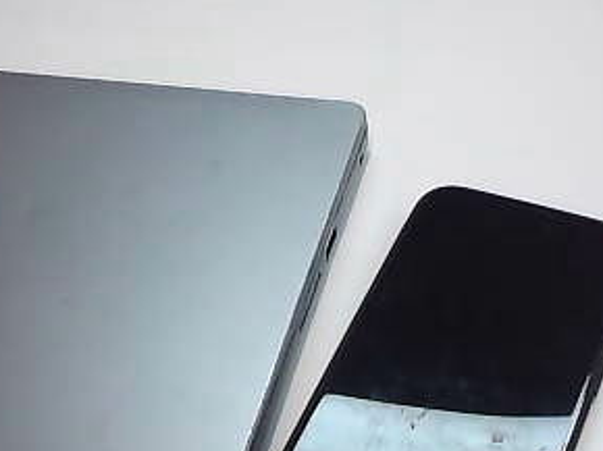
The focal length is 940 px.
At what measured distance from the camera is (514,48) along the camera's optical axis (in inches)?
16.53

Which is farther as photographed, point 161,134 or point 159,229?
point 161,134

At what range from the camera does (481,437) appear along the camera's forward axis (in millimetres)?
290

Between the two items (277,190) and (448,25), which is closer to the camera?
(277,190)

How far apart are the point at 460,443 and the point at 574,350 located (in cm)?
4.9

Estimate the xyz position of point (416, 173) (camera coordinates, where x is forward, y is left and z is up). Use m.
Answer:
(0.379, -0.046, 0.021)

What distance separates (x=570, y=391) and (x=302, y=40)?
223 mm

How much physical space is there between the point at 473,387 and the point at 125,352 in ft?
0.380

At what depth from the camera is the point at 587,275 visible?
321mm

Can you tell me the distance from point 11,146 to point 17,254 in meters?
0.063

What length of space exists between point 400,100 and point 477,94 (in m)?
0.032

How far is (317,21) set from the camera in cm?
45.5

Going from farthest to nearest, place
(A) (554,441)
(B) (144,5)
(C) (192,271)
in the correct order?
(B) (144,5)
(C) (192,271)
(A) (554,441)

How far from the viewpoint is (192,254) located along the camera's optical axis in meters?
0.343

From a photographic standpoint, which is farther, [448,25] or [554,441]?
[448,25]

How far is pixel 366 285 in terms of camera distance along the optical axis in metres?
0.346

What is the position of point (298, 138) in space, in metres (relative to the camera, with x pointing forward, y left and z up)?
(0.376, 0.001, 0.035)

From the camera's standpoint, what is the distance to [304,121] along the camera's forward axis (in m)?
0.381

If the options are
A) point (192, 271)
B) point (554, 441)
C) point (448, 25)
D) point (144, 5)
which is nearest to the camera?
point (554, 441)

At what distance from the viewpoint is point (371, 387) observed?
1.003 feet

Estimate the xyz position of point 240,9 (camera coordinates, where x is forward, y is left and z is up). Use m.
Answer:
(0.471, 0.031, 0.107)

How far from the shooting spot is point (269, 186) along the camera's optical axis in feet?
1.182

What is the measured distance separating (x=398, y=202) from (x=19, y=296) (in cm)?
14.8
